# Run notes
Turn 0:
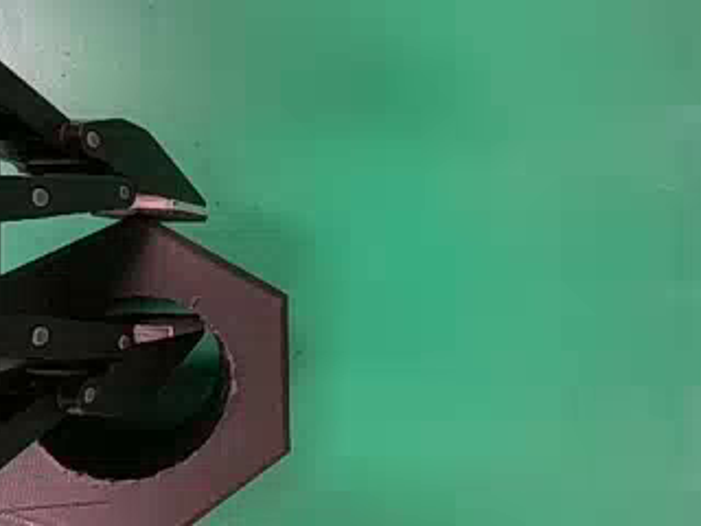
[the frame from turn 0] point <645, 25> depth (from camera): 14.4 in
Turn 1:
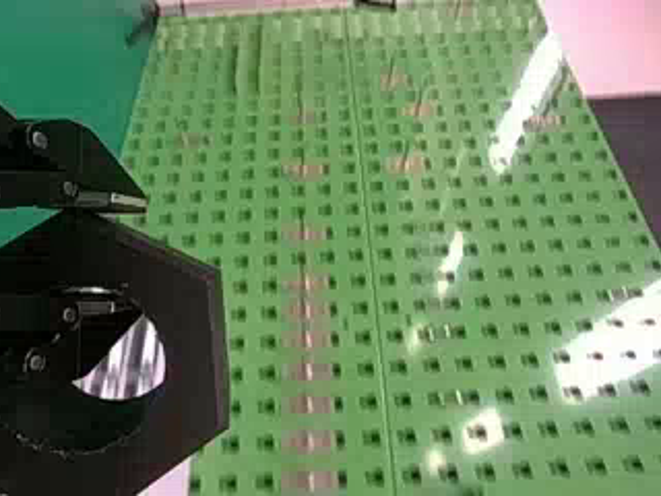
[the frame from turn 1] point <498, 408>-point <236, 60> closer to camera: point <498, 408>
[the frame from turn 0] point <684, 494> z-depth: 13.4 in
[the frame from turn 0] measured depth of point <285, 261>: 11.6 in
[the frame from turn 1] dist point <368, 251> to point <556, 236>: 13.0 in
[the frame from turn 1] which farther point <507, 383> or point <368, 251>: point <368, 251>
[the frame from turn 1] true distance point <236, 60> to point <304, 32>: 7.5 in
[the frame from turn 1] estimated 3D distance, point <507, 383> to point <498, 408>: 1.6 in
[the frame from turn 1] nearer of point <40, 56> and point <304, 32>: point <40, 56>
